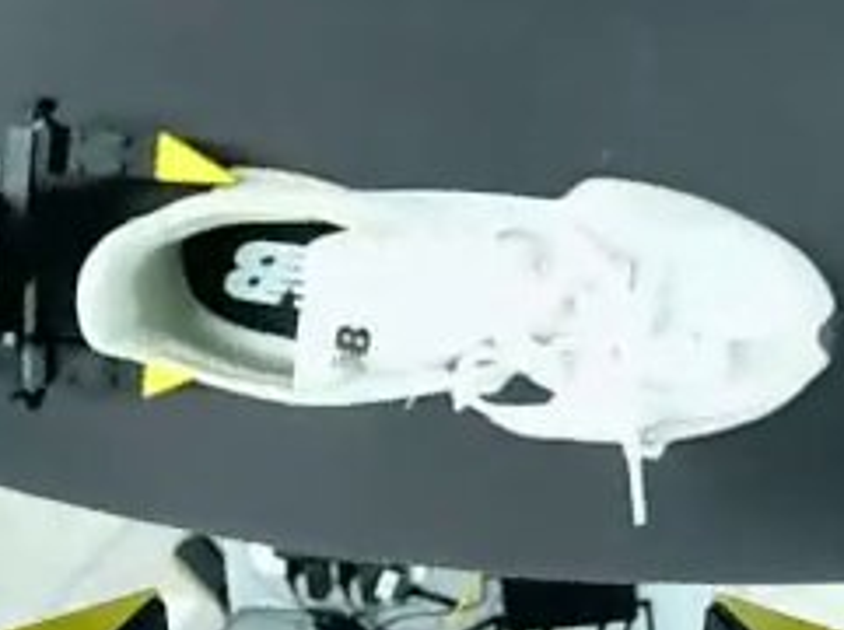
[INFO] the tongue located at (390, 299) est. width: 0.04 meters
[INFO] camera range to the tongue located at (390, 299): 0.22 meters
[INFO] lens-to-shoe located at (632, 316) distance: 0.24 meters
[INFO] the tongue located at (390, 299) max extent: 0.07 meters
